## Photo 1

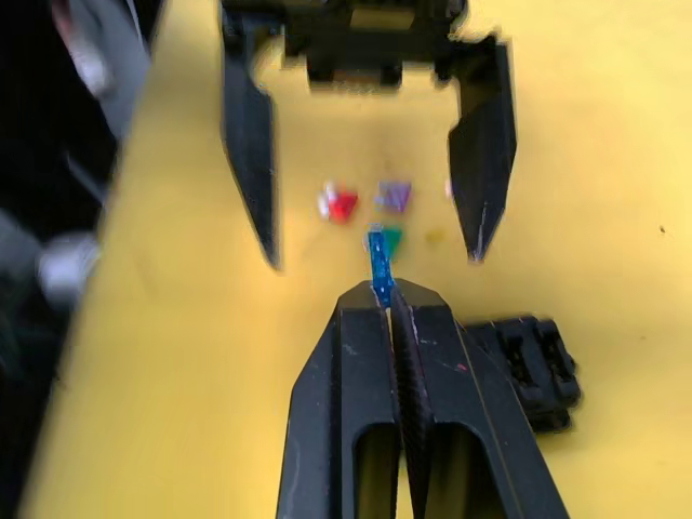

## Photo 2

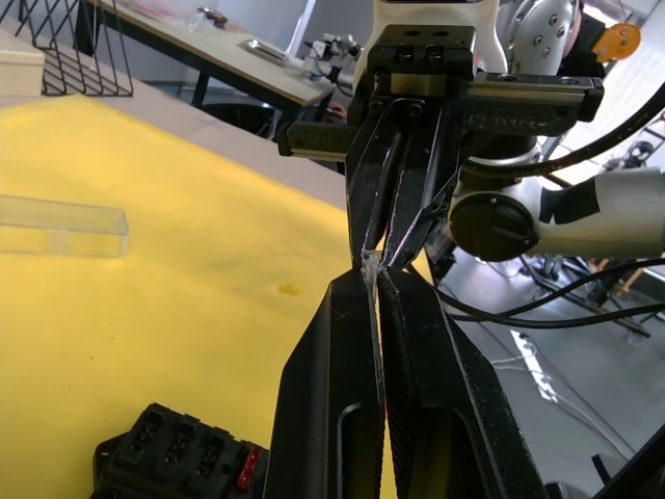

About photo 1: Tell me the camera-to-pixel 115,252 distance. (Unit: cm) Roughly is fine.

Roughly 22 cm.

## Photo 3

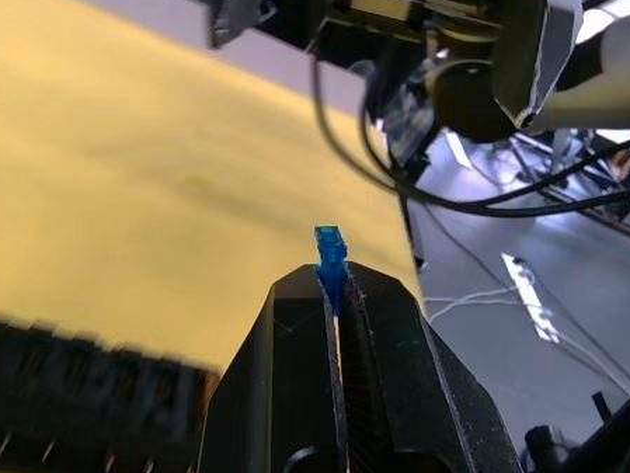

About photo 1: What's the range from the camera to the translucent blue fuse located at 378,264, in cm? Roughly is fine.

Roughly 10 cm.

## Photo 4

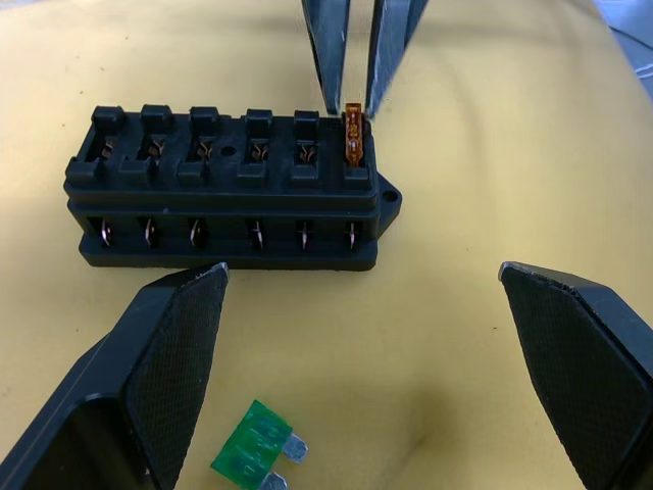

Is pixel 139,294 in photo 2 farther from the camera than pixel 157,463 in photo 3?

Yes.

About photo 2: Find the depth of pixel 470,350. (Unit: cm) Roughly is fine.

Roughly 7 cm.

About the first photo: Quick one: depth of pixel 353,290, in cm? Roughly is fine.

Roughly 9 cm.

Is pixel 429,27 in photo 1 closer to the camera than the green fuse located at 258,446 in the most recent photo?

No.

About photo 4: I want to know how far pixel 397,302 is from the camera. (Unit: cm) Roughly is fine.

Roughly 13 cm.

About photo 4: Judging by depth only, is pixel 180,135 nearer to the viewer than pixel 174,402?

No.

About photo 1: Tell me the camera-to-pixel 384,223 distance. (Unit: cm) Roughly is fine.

Roughly 23 cm.

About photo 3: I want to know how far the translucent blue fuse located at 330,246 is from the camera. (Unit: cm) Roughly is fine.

Roughly 10 cm.

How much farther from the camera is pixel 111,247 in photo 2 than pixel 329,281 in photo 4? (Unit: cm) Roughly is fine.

16 cm.

